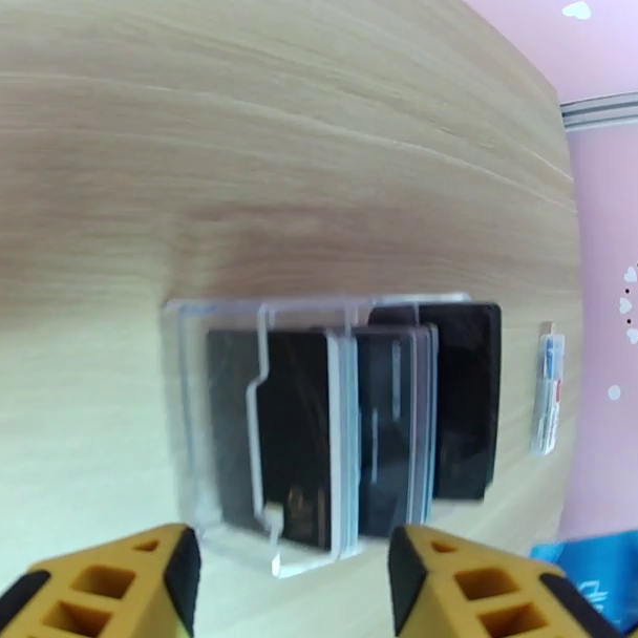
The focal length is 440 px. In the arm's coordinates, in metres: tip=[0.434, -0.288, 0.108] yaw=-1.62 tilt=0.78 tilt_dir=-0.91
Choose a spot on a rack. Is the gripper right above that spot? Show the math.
Rack: pixel (185, 420)
Spot straight below the gripper: (148, 446)
Offset right in the picture ≈ 0.017 m
Offset up in the picture ≈ 0.009 m
Picture right, in the arm's axes = (cos(yaw), sin(yaw)) = (cos(-1.62), sin(-1.62)) = (-0.049, -0.999)
Picture up, in the arm's axes = (-sin(yaw), cos(yaw)) = (0.999, -0.049)
Move = offset right × picture right + offset up × picture up = 0.017 × (-0.049, -0.999) + 0.009 × (0.999, -0.049) = (0.008, -0.017) m
New position = tip + move = (0.434, -0.288) + (0.008, -0.017) = (0.442, -0.305) m
Length of the move = √(0.008² + (-0.017)²) = 0.019 m
Lined up (within 0.02 m)? 0.019 < 0.02, so yes
